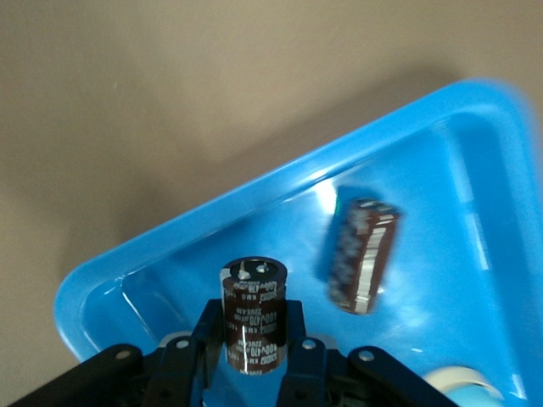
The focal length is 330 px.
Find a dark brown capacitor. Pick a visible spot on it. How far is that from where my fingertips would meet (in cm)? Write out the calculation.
Where the fingertips would meet: pixel (253, 331), depth: about 16.4 cm
Dark brown capacitor: pixel (253, 281), depth: about 13.6 cm
Ahead = object depth - fingertip depth = 13.6 - 16.4 = -2.8 cm
Right of the fingertips: about 0.2 cm
Down from the fingertips: about -3.1 cm
Straight-line distance = sqrt(ahead^2 + right^2 + down^2) = sqrt((-2.8)^2 + 0.2^2 + (-3.1)^2) = 4.2 cm
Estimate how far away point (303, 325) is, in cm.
13.7
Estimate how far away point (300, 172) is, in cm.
15.5
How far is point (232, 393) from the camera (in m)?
0.229
